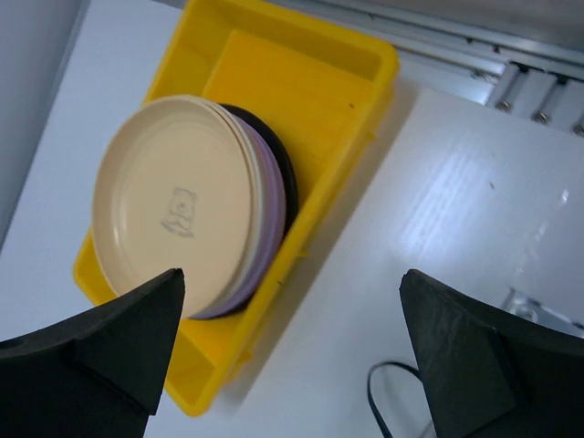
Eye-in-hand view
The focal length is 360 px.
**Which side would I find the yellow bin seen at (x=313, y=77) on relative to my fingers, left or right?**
right

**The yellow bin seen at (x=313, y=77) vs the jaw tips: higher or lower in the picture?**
higher

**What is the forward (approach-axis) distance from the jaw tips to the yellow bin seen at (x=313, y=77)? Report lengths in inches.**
around 10.4 inches

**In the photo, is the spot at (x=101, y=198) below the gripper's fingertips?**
no

